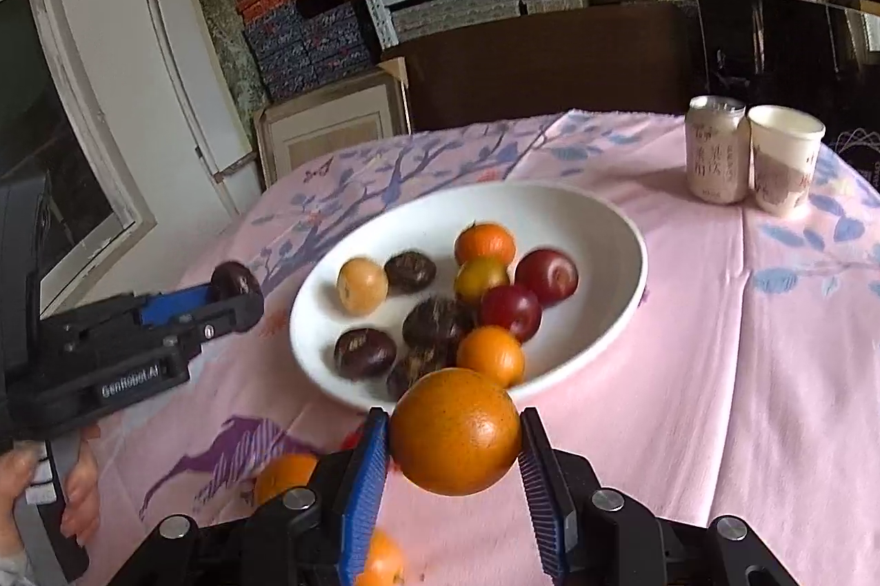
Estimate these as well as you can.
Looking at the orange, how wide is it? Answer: approx. 3.4 centimetres
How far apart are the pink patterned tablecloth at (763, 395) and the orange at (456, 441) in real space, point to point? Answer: approx. 19.0 centimetres
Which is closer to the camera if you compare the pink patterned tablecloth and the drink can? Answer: the pink patterned tablecloth
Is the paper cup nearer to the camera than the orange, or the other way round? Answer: the orange
